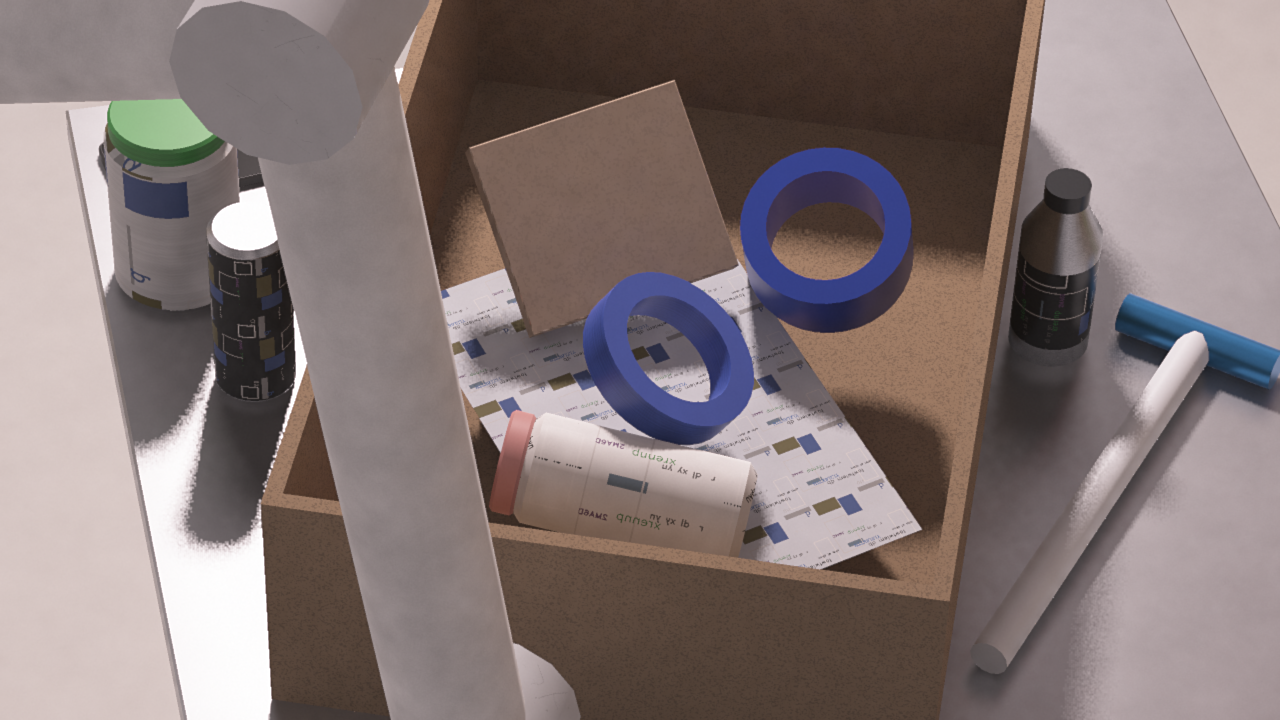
Q: Under 4 m from the camera, the can at <249, 305>? Return a boolean.
A: true
Q: Estimate the distance that separates the hammer at <1121, 458> and the jar at <164, 199>. Answer in a sentence.
A: The jar at <164, 199> lies at a distance from the hammer at <1121, 458> of about 0.64 m.
Q: Is the jar at <164, 199> nearer than 2 m to the camera or not? Return a boolean.
A: false
Q: am i right that pixel <657, 675> is further from camera than pixel <311, 170>
Return a boolean.
A: true
Q: Depth-wise, the hammer at <1121, 458> or pixel <82, 277>: which comes first? Answer in a sentence.
A: Between pixel <82, 277> and the hammer at <1121, 458>, the nearer to the camera turns out to be the hammer at <1121, 458>.
Q: which of pixel <867, 60> and pixel <1276, 199> does the camera see from farther away
Answer in a sentence.
A: When pixel <867, 60> and pixel <1276, 199> are compared by camera distance, the farther is pixel <1276, 199>.
Q: If I drew a straight line from the can at <249, 305> to pixel <82, 277>, how long would it be? Answer in a sentence.
A: Measured in 3D, the distance from the can at <249, 305> to pixel <82, 277> is 1.53 m.
Q: please estimate depth for pixel <835, 246>
Tell me briefly.
A: Pixel <835, 246> sits 2.81 m from the camera.
